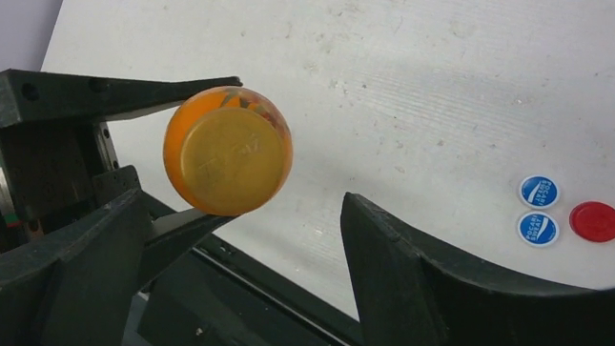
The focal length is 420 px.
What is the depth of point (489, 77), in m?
0.38
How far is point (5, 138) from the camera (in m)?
0.17
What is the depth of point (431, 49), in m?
0.40
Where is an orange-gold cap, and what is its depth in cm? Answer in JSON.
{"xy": [227, 141], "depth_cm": 15.5}
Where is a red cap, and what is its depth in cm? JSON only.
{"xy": [597, 223], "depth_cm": 32.5}
